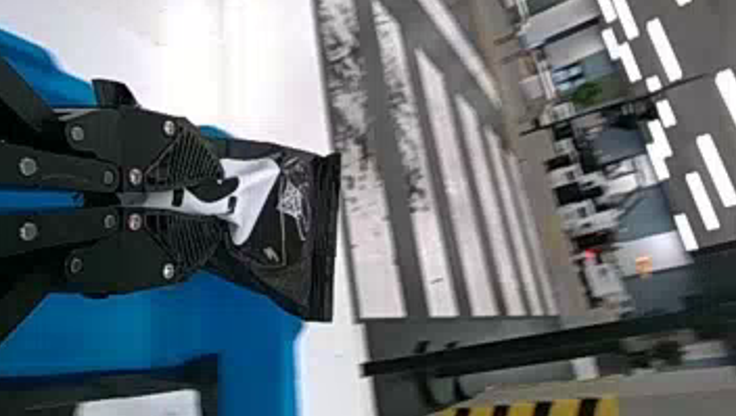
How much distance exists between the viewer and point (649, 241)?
6376 mm

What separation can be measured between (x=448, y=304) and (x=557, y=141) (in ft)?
16.399

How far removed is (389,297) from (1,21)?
202.0cm

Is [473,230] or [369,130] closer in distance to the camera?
[369,130]

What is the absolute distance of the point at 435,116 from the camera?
369.7 cm

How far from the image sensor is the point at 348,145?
223.6 cm

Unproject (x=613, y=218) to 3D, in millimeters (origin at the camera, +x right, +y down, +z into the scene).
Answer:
(3578, 149, 6608)

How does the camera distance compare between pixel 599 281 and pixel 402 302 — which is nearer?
pixel 402 302

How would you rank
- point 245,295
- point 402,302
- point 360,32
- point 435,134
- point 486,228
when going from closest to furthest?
point 245,295 → point 402,302 → point 360,32 → point 435,134 → point 486,228

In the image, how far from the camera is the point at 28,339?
223mm

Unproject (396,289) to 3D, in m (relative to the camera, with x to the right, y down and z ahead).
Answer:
(0.138, 0.402, 2.261)

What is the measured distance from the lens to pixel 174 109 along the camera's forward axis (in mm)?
354

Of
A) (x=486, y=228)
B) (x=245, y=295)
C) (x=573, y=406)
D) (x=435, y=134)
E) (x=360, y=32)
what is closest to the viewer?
(x=245, y=295)

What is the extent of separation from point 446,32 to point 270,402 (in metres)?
5.141

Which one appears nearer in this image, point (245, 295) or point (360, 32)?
point (245, 295)

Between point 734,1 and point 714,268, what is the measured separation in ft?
14.119

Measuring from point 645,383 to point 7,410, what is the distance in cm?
241.4

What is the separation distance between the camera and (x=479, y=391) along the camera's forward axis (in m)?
2.757

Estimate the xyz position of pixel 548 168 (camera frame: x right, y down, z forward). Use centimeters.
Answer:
(274.0, -60.8, 687.2)

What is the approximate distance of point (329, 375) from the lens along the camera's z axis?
422 millimetres

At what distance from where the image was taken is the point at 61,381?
218 mm

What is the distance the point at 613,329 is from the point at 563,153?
6.155m

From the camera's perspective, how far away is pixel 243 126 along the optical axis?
0.423 meters
